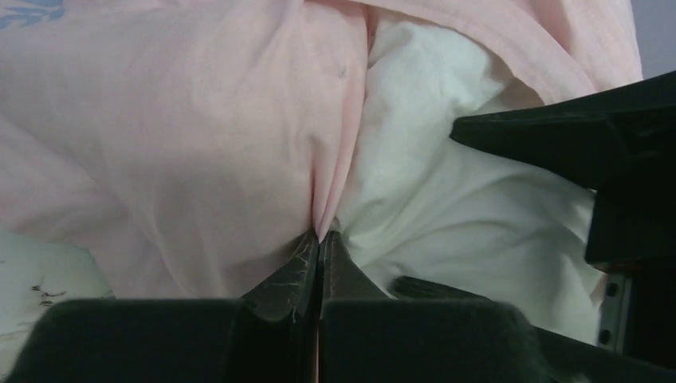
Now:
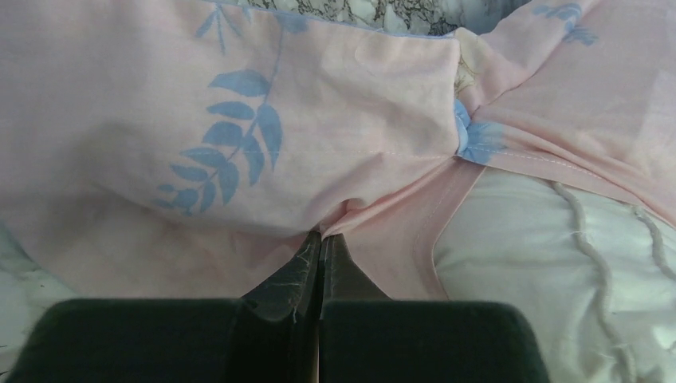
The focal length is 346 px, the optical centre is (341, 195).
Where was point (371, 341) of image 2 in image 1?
on the gripper
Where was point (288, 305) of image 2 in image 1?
on the gripper
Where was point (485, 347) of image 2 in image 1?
on the gripper
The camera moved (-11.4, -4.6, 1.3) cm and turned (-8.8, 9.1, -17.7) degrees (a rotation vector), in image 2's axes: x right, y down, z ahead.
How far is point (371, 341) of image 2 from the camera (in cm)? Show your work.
In image 1: it moves with the camera, so can't triangulate
Depth by eye: about 3.1 cm
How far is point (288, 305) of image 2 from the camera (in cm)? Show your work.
In image 1: it moves with the camera, so can't triangulate
Depth by eye: about 7.2 cm
